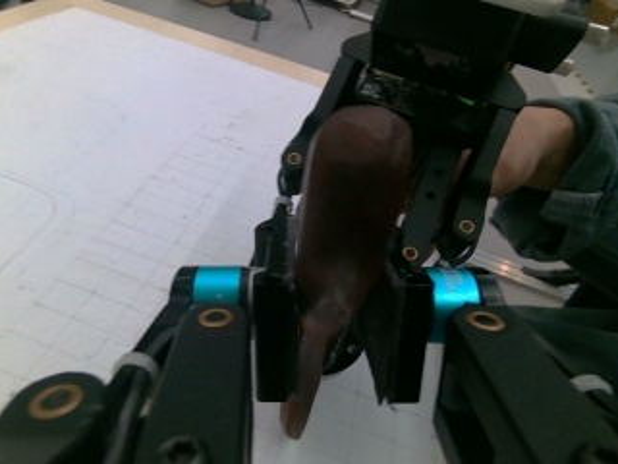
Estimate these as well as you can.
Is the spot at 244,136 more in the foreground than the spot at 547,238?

no

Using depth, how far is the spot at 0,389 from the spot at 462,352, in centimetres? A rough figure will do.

22cm

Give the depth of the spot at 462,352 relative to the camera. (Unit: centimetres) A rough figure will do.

7cm

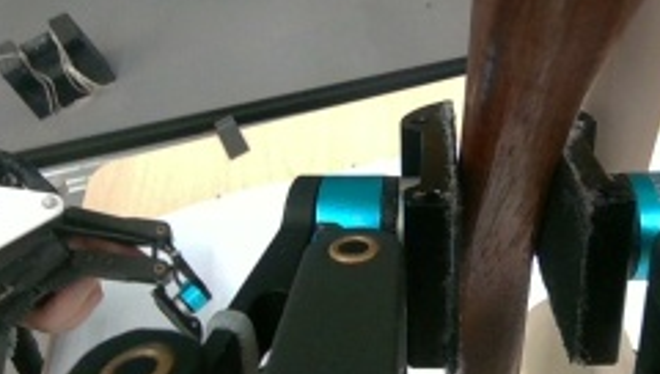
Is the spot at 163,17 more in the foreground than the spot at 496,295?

no

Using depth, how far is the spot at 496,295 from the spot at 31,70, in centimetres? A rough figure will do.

180cm

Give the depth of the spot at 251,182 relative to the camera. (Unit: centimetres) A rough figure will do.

58cm

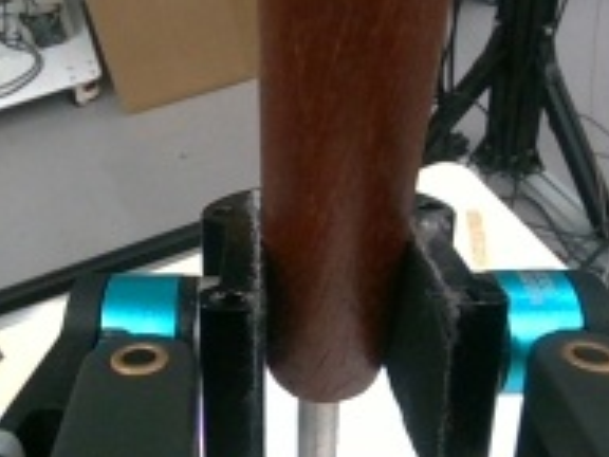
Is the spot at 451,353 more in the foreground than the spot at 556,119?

yes

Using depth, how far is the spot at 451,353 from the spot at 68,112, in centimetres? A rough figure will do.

195cm

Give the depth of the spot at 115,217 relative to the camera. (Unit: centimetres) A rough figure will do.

156cm

